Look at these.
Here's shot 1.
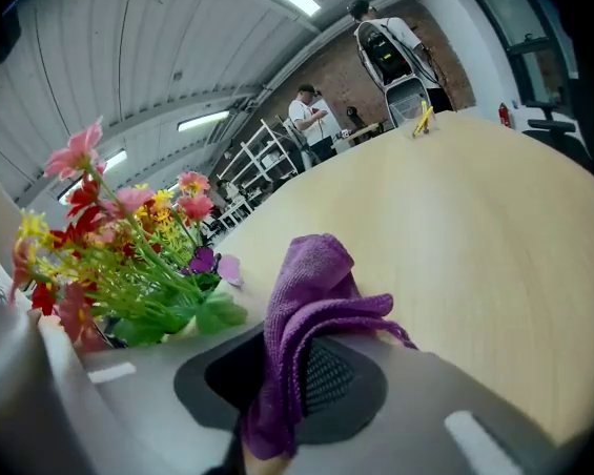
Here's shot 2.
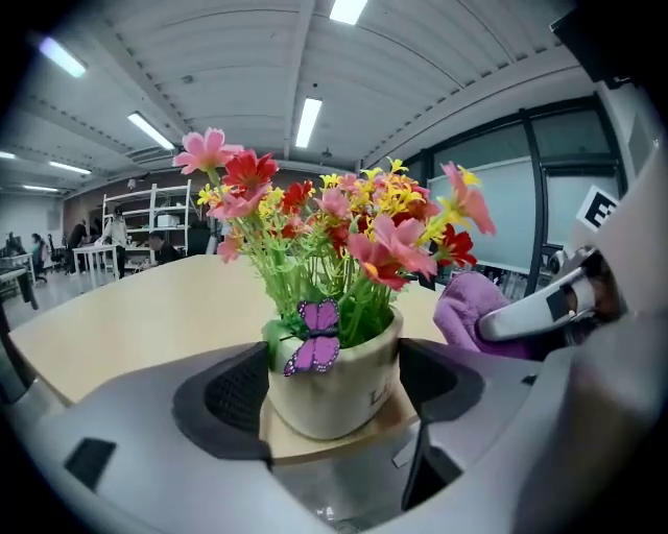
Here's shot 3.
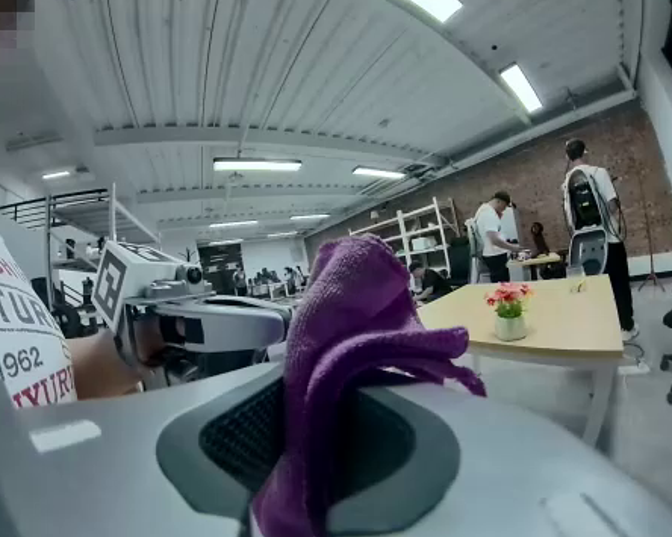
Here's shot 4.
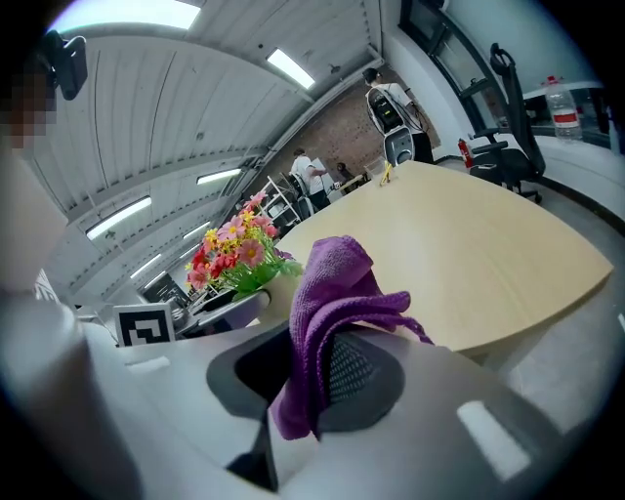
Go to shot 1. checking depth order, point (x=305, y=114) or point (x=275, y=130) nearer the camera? point (x=305, y=114)
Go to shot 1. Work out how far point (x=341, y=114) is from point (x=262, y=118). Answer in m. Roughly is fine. 2.2
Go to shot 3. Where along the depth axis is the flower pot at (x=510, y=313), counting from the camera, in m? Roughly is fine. 0.7
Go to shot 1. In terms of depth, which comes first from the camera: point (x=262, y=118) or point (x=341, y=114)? point (x=341, y=114)
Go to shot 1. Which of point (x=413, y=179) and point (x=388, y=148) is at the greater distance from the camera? point (x=388, y=148)
